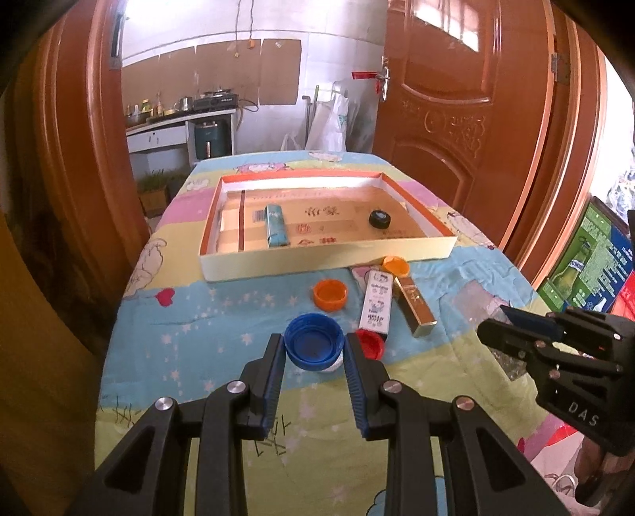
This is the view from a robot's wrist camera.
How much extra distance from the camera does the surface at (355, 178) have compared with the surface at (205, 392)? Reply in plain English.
Behind the surface at (205, 392), at a greater camera distance, sits the surface at (355, 178), by 27.7 cm.

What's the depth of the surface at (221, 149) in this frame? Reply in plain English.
The surface at (221, 149) appears at a camera distance of 150.8 cm.

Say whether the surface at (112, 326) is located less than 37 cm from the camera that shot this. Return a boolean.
true

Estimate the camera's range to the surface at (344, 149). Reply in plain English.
The surface at (344, 149) lies at roughly 143.2 cm from the camera.

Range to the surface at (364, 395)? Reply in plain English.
Looking through the camera, the surface at (364, 395) is about 7.1 cm away.

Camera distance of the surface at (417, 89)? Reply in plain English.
The surface at (417, 89) has a depth from the camera of 67.8 cm.

